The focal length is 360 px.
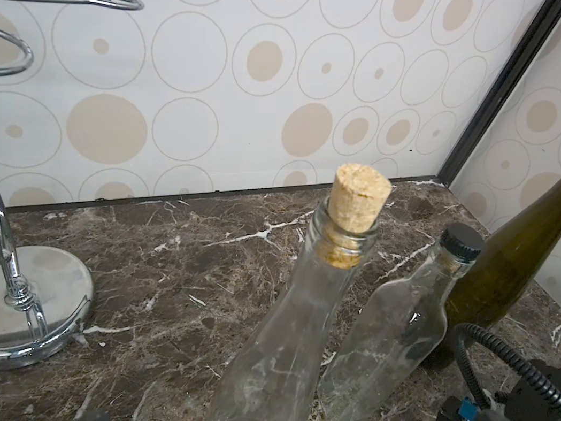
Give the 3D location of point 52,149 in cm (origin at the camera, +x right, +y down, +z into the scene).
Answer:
(-32.1, -7.9, 51.8)

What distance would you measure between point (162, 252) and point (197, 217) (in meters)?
0.09

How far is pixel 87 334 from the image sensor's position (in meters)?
0.41

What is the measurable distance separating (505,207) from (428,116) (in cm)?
26.3

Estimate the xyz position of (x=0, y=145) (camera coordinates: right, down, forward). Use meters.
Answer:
(-0.371, -0.080, 0.490)

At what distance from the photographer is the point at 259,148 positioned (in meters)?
0.66

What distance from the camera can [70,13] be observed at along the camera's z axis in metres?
0.43

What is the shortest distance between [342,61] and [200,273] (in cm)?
39.7

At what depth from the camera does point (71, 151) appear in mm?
532

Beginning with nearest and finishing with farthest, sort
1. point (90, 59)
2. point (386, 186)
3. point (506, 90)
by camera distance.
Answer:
1. point (386, 186)
2. point (90, 59)
3. point (506, 90)

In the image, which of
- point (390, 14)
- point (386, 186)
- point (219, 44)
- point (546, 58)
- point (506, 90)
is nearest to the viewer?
point (386, 186)

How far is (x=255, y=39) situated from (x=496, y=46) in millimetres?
503

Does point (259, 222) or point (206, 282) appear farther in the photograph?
point (259, 222)

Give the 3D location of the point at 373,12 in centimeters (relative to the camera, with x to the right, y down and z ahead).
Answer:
(14.6, -28.9, 57.2)

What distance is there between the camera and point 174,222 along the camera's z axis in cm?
56.5

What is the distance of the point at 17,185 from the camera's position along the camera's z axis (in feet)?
1.73

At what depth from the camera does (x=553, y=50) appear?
27.39 inches

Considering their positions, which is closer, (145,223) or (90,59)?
(90,59)

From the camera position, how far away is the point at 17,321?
1.264ft

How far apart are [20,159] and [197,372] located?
14.57 inches

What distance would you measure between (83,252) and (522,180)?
0.84 m

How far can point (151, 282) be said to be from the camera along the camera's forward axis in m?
0.48

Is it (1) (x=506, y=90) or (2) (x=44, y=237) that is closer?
(2) (x=44, y=237)
